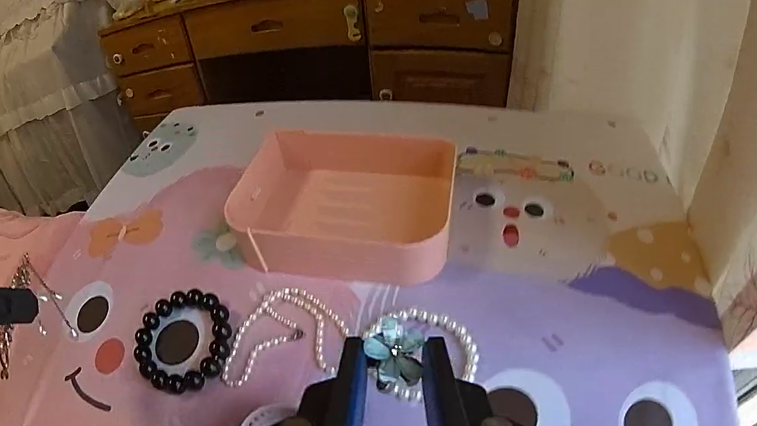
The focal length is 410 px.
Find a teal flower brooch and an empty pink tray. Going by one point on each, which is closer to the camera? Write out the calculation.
Teal flower brooch: at (391, 355), depth ≈ 12.3 cm
Empty pink tray: at (351, 242), depth ≈ 27.1 cm
Comparison: 12.3 < 27.1
Answer: teal flower brooch
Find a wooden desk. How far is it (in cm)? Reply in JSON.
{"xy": [325, 42], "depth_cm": 87.7}
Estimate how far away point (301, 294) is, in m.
0.30
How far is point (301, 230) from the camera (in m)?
0.34
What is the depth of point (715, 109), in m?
0.25
